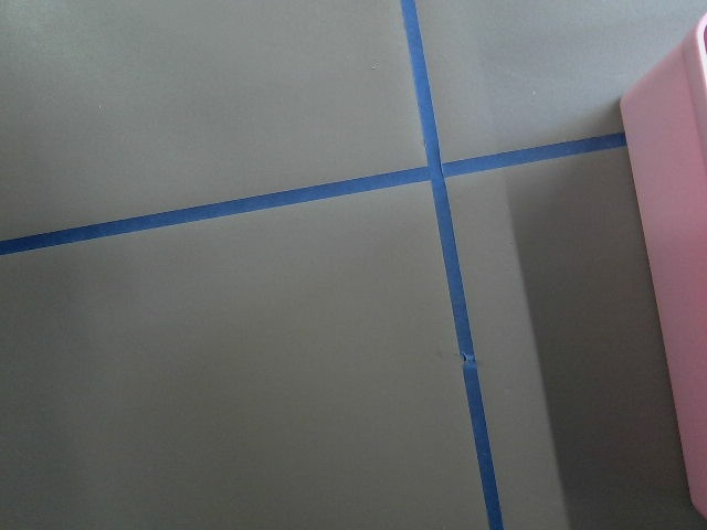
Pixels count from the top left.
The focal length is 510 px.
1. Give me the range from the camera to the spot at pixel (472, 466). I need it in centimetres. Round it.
Approx. 36 centimetres.
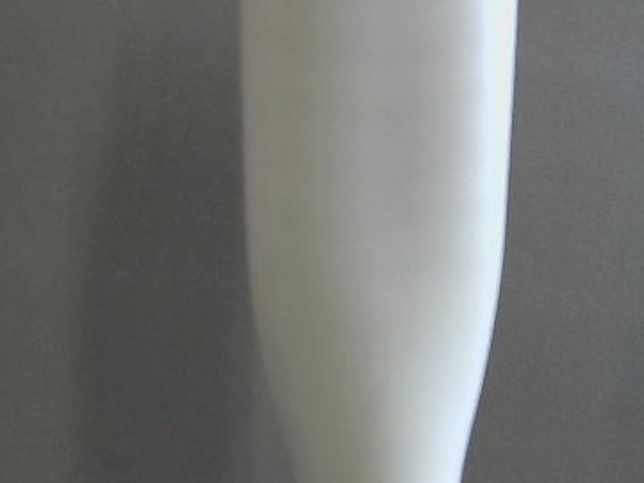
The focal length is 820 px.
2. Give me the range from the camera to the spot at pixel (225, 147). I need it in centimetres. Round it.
Approx. 27 centimetres.
